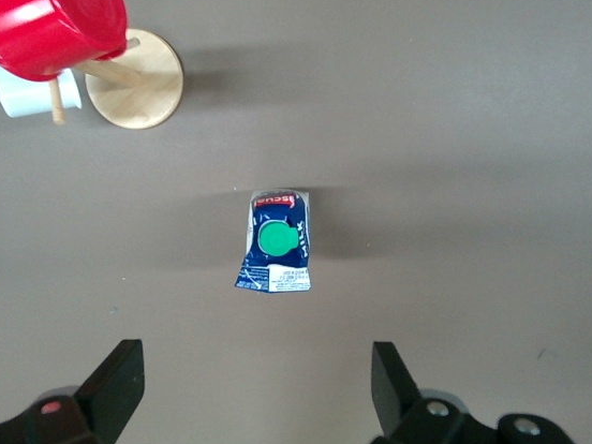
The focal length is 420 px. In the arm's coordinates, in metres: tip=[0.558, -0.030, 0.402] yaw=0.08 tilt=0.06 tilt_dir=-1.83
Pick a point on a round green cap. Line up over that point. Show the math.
Round green cap: at (278, 238)
Going straight down, the gripper lands at: (276, 247)
Offset right in the picture ~ 0.002 m
Offset up in the picture ~ 0.007 m
Picture right, in the arm's axes = (cos(yaw), sin(yaw)) = (cos(0.08), sin(0.08)) = (0.997, 0.080)
Picture up, in the arm's axes = (-sin(yaw), cos(yaw)) = (-0.080, 0.997)
Move = offset right * picture right + offset up * picture up = 0.002 * (0.997, 0.080) + 0.007 * (-0.080, 0.997) = (0.001, 0.007) m
Goal = tip + move = (0.558, -0.030) + (0.001, 0.007) = (0.559, -0.023) m
Distance to move = sqrt(0.001**2 + 0.007**2) = 0.007 m
Lined up before moving (within 0.02 m)? 0.007 < 0.02, so yes
